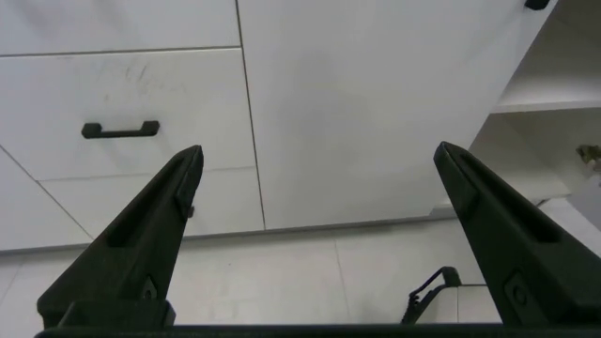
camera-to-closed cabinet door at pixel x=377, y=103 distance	0.458 m
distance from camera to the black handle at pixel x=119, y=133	0.434 m
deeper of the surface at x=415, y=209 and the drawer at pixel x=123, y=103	the surface at x=415, y=209
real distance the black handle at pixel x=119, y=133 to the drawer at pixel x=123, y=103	0.043 m
